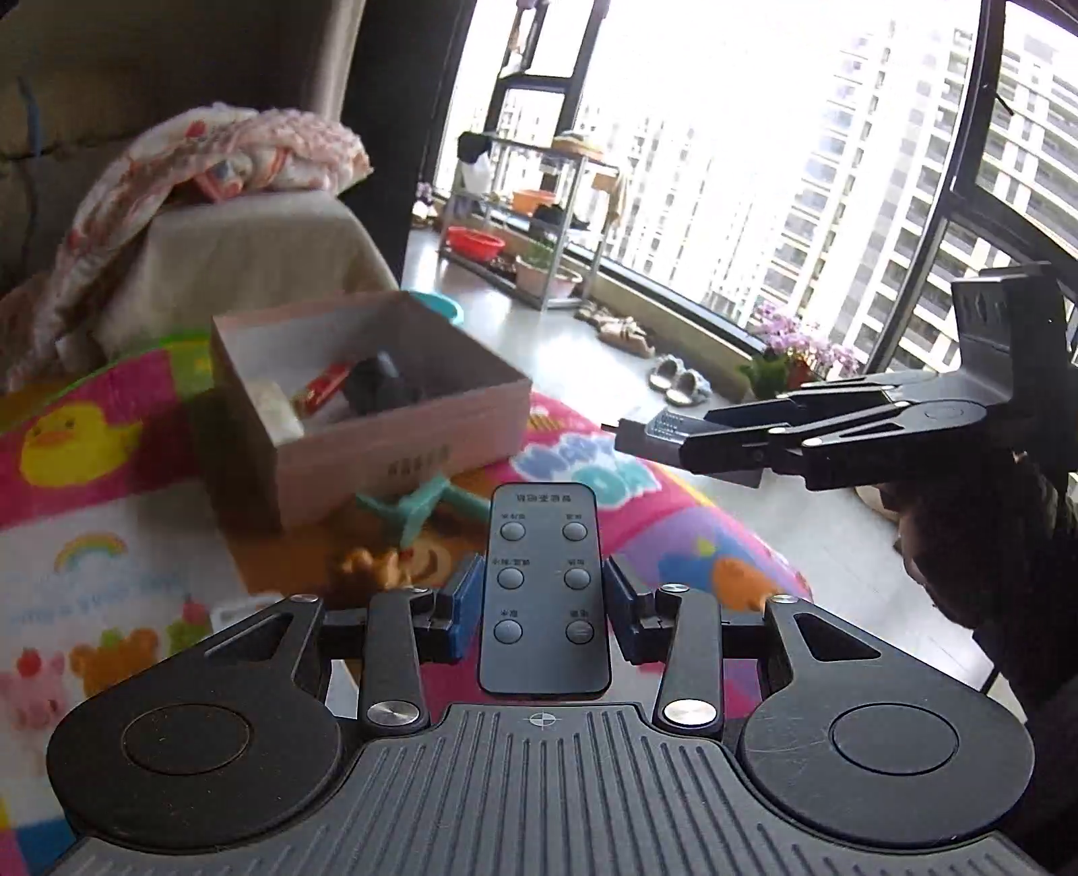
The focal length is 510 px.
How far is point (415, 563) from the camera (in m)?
0.289
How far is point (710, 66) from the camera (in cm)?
182.8
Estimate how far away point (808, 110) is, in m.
1.626
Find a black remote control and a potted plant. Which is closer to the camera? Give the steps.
Black remote control: at (544, 612), depth ≈ 11.7 cm
Potted plant: at (795, 357), depth ≈ 153.9 cm
Comparison: 11.7 < 153.9
Answer: black remote control
